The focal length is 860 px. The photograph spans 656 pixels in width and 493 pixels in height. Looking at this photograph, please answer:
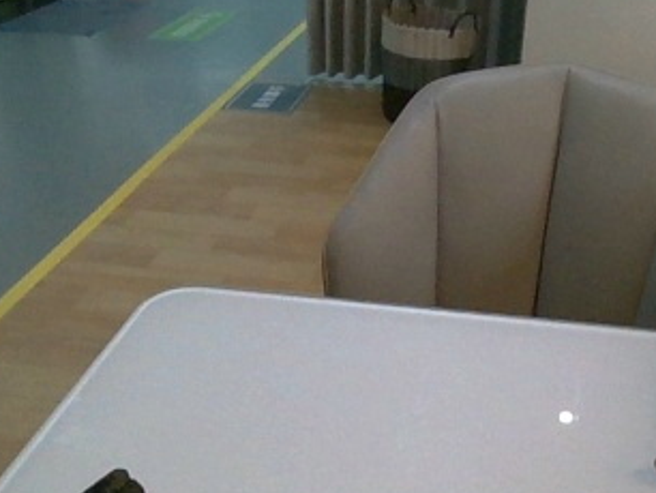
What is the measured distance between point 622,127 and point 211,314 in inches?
17.81

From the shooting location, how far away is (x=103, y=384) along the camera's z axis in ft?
2.380

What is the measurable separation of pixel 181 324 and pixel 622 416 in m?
0.409

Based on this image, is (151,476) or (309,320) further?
(309,320)

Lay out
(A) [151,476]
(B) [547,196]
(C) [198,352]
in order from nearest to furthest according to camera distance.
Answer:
(A) [151,476] → (C) [198,352] → (B) [547,196]

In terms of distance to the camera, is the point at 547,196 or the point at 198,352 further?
the point at 547,196

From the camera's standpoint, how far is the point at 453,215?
3.006ft

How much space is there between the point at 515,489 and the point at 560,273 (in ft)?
1.249

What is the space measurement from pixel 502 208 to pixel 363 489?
410 millimetres

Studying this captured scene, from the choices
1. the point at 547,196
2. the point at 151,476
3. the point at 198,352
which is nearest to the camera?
the point at 151,476

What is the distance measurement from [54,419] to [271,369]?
17.7 cm

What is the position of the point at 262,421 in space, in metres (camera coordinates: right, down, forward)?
(-0.051, 0.138, 0.671)

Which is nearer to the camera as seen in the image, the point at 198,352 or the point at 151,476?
the point at 151,476

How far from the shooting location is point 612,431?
0.637 meters

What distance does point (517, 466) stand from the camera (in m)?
0.605

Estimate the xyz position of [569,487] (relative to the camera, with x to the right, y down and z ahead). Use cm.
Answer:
(17.1, 17.1, 58.1)

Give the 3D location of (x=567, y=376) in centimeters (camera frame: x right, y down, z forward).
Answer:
(20.8, 11.2, 72.1)

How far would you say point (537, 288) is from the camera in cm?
93.6

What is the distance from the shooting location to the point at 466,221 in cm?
91.4

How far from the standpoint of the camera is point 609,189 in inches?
34.28

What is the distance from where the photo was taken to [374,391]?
70.8 centimetres

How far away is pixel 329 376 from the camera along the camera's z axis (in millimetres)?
732

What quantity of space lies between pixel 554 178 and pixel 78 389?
0.515 metres
